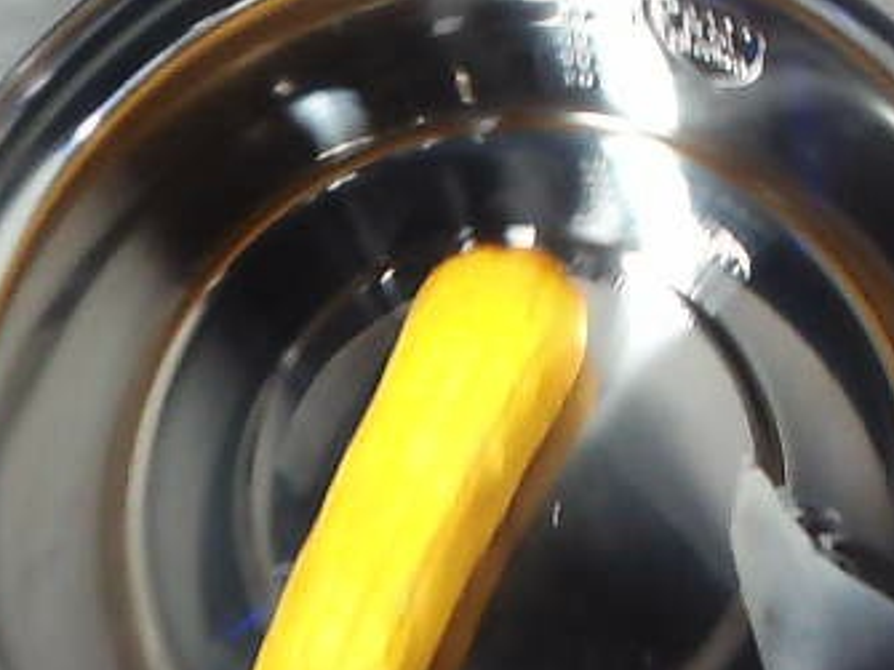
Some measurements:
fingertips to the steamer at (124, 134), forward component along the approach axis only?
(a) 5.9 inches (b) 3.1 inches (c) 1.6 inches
(a)

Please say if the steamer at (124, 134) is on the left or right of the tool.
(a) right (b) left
(b)

